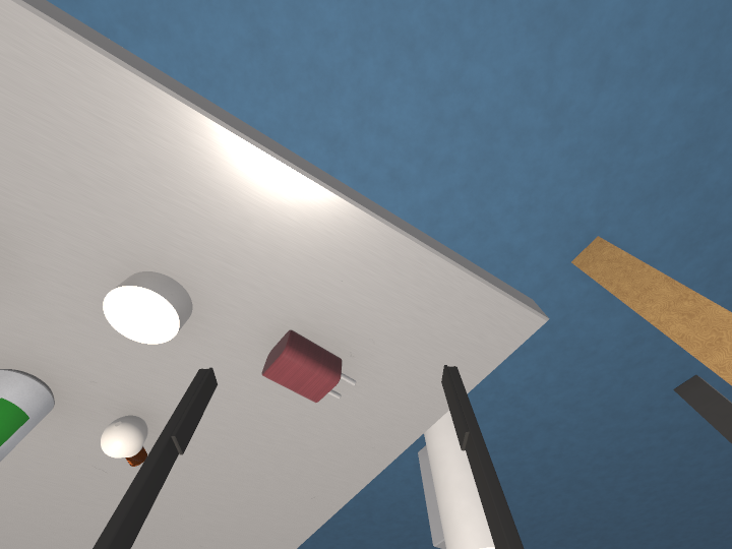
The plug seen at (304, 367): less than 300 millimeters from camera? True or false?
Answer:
True.
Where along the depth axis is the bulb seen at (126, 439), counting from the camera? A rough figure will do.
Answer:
The distance from the camera to the bulb seen at (126, 439) comes out to 251 millimeters.
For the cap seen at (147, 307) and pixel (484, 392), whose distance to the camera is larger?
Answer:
From the camera's viewpoint, the farther of the cap seen at (147, 307) and pixel (484, 392) is pixel (484, 392).
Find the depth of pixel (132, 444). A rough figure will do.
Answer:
In camera coordinates, pixel (132, 444) has a depth of 254 millimeters.
